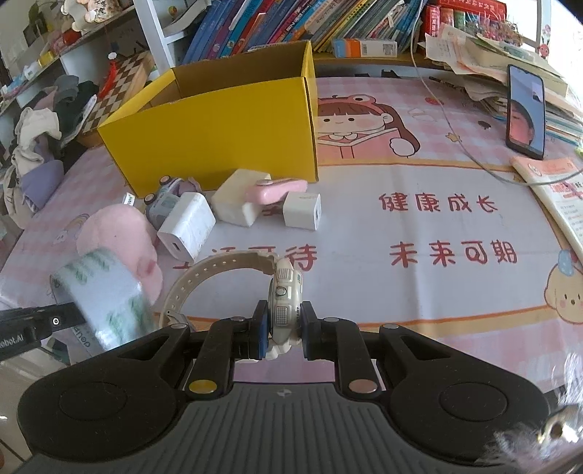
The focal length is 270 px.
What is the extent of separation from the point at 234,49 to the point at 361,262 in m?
0.632

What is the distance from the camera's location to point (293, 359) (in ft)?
0.583

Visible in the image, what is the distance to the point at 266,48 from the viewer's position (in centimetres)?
33.8

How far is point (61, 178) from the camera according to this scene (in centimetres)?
44.2

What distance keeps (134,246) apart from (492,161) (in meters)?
0.425

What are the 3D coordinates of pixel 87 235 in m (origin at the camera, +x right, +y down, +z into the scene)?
(-0.170, -0.007, 0.193)

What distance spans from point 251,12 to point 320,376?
2.340ft

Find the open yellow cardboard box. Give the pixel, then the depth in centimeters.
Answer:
[219,135], 24.6 centimeters

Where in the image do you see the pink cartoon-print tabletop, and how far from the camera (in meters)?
(419, 226), 0.230 meters

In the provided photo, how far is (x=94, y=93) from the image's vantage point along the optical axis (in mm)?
575

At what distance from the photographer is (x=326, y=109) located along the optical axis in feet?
1.321

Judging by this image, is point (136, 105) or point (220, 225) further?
point (136, 105)

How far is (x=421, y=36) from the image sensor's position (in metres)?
0.448

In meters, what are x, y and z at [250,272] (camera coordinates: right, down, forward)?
(-0.028, 0.025, 0.230)

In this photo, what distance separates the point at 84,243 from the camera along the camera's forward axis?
191 mm

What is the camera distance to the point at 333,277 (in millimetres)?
213

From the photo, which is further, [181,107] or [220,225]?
[220,225]

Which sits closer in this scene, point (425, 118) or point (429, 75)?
point (425, 118)

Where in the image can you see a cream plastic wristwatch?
[282,303]

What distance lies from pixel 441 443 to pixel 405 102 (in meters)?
0.494
